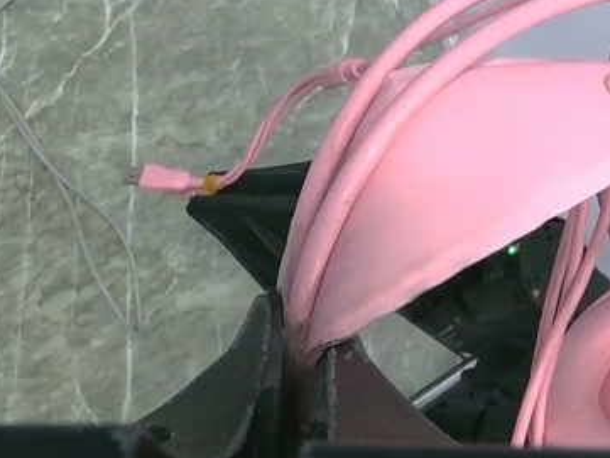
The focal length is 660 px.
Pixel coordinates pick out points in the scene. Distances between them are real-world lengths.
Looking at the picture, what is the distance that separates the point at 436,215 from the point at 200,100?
488 millimetres

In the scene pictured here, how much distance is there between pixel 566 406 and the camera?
0.214 meters

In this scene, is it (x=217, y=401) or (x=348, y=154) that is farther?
(x=348, y=154)

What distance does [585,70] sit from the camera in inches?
5.18

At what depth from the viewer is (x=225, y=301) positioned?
0.559m

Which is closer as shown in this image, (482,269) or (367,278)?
(367,278)

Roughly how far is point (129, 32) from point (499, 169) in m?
0.491

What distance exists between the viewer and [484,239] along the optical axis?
11.5 centimetres

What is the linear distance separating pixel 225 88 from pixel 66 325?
24.6cm

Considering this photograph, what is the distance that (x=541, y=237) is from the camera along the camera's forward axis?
1.154ft

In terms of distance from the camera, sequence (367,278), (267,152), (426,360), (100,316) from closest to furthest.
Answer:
(367,278)
(100,316)
(267,152)
(426,360)

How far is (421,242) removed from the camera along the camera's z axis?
4.58 inches

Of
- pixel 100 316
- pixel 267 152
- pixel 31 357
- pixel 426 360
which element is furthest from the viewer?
pixel 426 360

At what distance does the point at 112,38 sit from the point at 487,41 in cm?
46.9

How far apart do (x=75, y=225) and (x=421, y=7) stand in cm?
48.6

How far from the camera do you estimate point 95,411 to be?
1.590ft

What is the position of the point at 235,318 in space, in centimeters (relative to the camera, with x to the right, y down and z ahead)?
(-5.8, 7.6, 56.2)

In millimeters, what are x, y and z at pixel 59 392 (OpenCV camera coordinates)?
(-172, 116, 473)

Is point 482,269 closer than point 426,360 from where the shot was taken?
Yes

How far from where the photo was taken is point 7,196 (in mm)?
476

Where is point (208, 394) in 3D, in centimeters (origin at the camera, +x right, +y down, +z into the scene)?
(-1.3, 2.2, 8.8)

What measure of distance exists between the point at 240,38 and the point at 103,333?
0.963 ft

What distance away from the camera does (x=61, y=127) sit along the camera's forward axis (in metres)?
0.506
